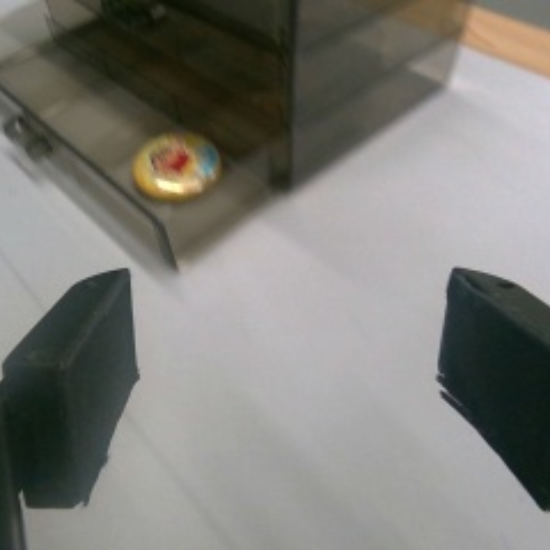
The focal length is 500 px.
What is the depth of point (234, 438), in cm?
16.8
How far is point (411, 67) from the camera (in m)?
0.246
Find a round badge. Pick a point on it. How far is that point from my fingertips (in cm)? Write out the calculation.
Where the fingertips would meet: at (283, 303), depth ≈ 11.2 cm
Round badge: at (179, 159), depth ≈ 25.0 cm
Ahead = object depth − fingertip depth = 25.0 − 11.2 = 13.8 cm
Right of the fingertips ≈ -4.1 cm
Down from the fingertips ≈ -6.4 cm
Distance = √(ahead² + right² + down²) = √(13.8² + (-4.1)² + (-6.4)²) = 15.8 cm
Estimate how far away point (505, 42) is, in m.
0.355
